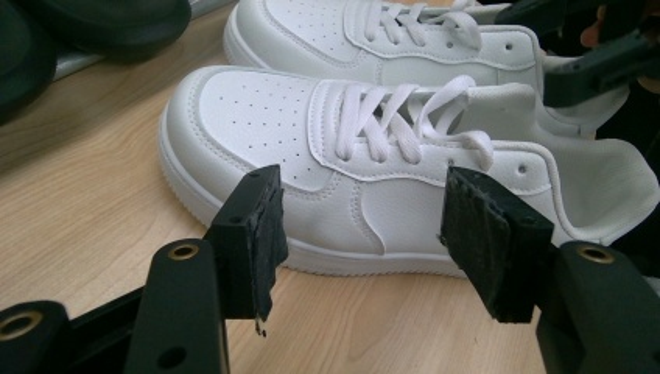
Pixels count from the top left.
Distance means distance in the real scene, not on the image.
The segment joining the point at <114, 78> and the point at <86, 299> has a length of 13.9 cm.
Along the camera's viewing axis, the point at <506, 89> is 17.8 cm out.
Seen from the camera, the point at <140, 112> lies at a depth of 21.0 cm.
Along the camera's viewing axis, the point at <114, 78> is 21.6 cm out.
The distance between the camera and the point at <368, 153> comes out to 16.0 cm.
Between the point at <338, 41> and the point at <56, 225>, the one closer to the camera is the point at <56, 225>.
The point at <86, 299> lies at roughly 15.5 cm from the camera.
